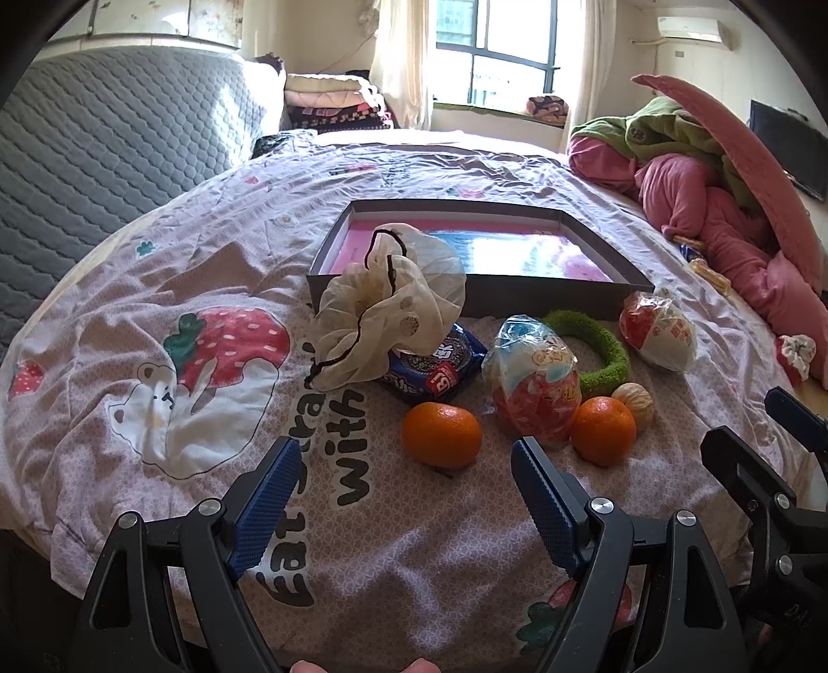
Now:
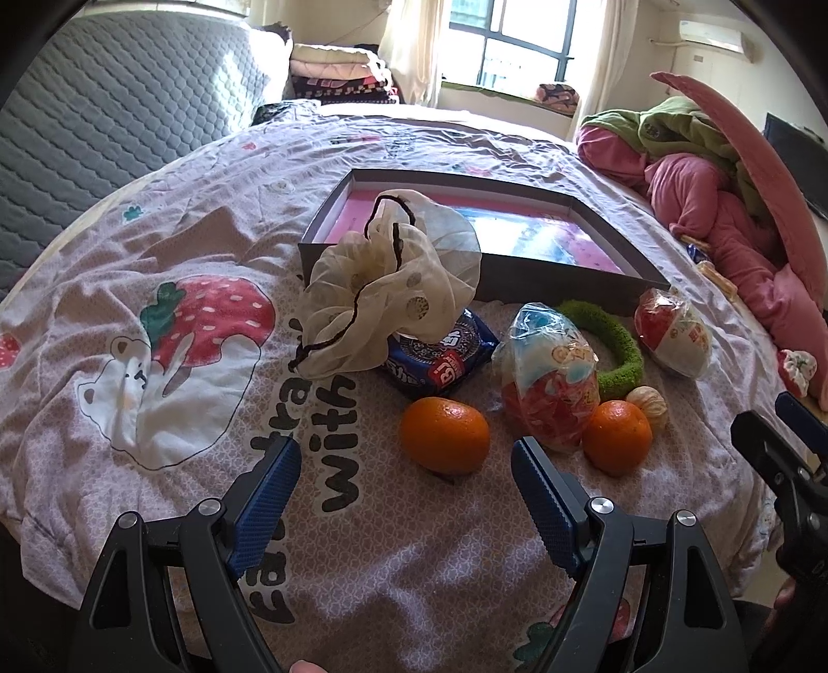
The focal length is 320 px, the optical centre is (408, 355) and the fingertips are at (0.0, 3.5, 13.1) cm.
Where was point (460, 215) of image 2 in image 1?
[448, 242]
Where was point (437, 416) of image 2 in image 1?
[432, 417]
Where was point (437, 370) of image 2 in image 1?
[433, 380]
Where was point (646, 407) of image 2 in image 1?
[630, 401]
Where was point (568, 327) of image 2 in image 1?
[547, 334]
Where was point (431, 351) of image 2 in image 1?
[428, 364]
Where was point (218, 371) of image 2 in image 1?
[240, 391]
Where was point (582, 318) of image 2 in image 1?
[568, 326]
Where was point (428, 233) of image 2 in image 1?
[417, 262]
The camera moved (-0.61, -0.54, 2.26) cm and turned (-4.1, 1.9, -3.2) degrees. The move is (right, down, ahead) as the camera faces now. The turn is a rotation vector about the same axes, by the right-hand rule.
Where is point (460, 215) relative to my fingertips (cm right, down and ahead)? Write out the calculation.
In image 1: (448, 242)
Lens distortion: too large to triangulate
Depth by eye ≈ 14.7 cm
Right of the camera ≈ 2.6 cm
Down from the camera ≈ -6.9 cm
From the fingertips = (right, down, depth) − fingertips = (2.6, -6.9, 14.7) − (0.0, 3.5, 13.1) = (2.6, -10.4, 1.6) cm
Between the fingers? no
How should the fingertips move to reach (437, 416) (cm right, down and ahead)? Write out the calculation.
In image 1: (432, 417)
Lens distortion: small
Corrected for the turn = (432, 417) rotated by (4.1, -1.9, 3.2) degrees = (418, 394)
Parallax in y = 394 − 416 = -22 px
Pixels from centre = 394 − 355 = 39 px
Depth = (focal length × move down − pixels from centre × move ahead) ÷ parallax = (320 × (-0.54) − 39 × 2.26) ÷ (-22) = (-172.8 − 88.14) ÷ (-22) = -260.94 ÷ (-22) = 11.9 cm
Right of the camera = (x − centre x) × depth ÷ focal length = (437 − 408) × 11.9 ÷ 320 = 1.1 cm
Down from the camera = (y − centre y) × depth ÷ focal length = (416 − 355) × 11.9 ÷ 320 = 2.3 cm
From the fingertips = (right, down, depth) − fingertips = (1.1, 2.3, 11.9) − (0.0, 3.5, 13.1) = (1.1, -1.2, -1.2) cm
Between the fingers? maybe
